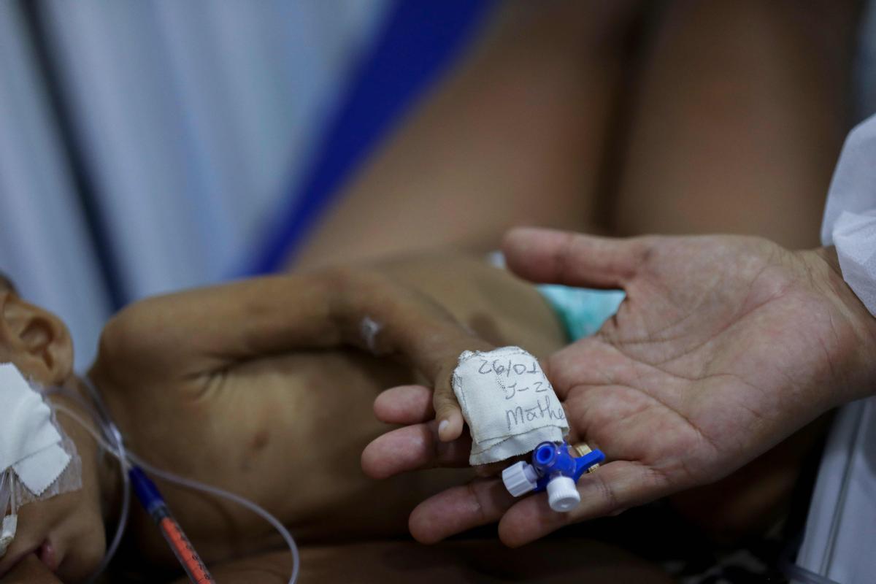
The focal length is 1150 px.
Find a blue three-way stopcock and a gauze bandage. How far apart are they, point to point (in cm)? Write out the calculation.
Blue three-way stopcock: pixel (551, 474), depth ≈ 46.2 cm
Gauze bandage: pixel (506, 404), depth ≈ 46.3 cm
Difference in the image plane ≈ 3.3 cm
Depth difference = 46.3 - 46.2 = 0.1 cm
Straight-line distance = √(difference in the image plane² + depth difference²) = √(3.3² + 0.1²) = 3.3 cm
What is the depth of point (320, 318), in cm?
58.9
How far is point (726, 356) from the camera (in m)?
0.525
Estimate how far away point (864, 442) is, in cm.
54.2
